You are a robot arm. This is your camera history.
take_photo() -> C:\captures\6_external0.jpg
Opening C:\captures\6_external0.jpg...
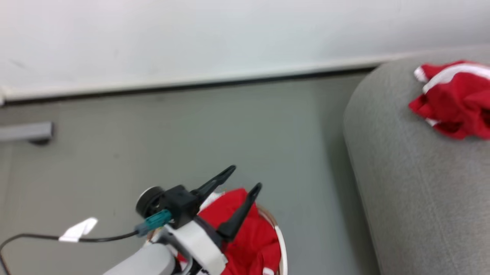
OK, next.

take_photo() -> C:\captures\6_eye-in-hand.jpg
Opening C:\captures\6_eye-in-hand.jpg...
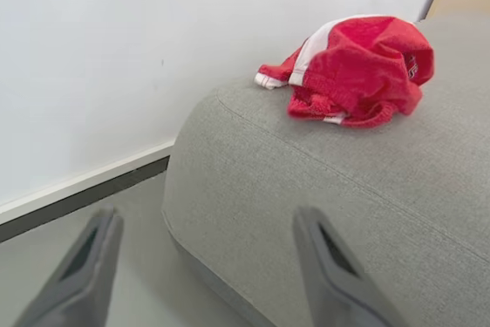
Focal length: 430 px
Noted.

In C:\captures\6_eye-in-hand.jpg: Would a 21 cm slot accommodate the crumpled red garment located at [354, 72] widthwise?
yes
